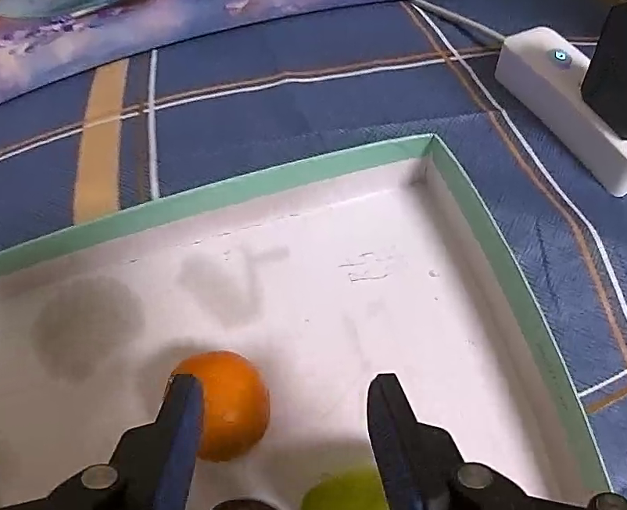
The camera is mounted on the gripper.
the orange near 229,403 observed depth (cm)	14.8
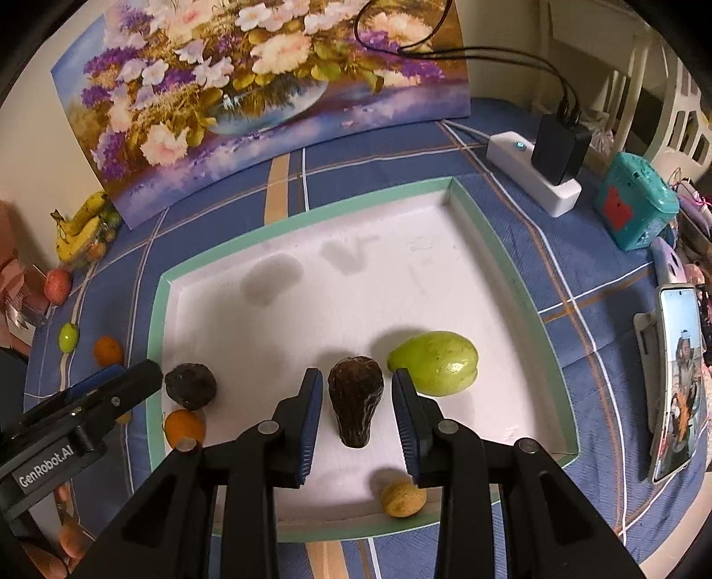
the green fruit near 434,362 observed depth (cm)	13.8
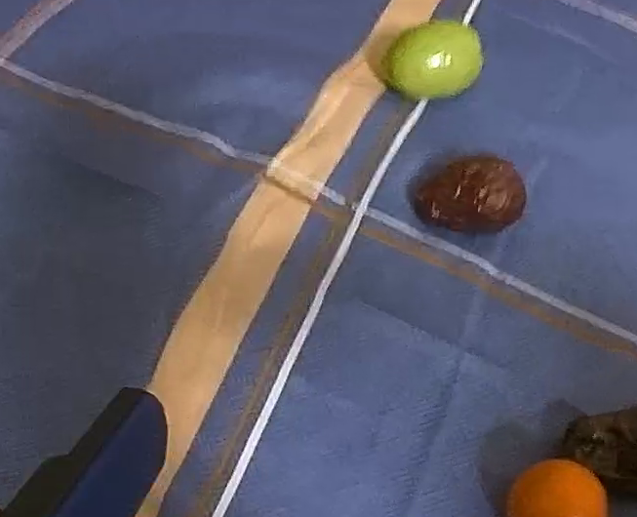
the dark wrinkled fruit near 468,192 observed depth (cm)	23.5
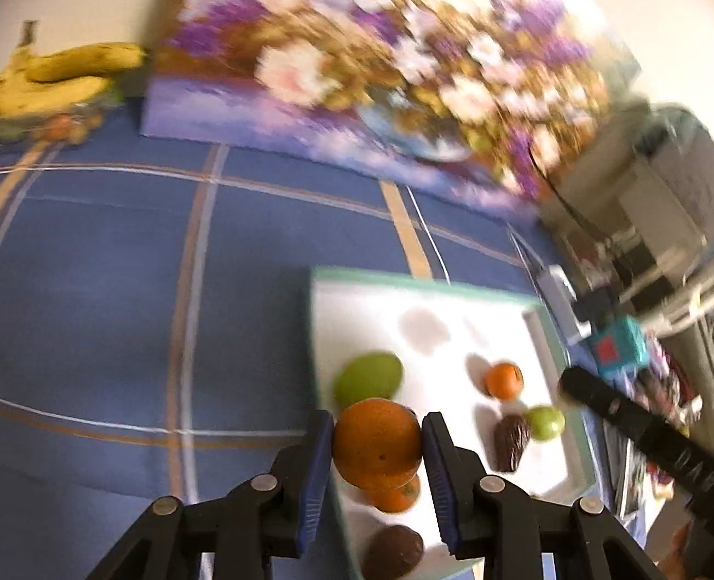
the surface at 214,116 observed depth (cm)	30.1
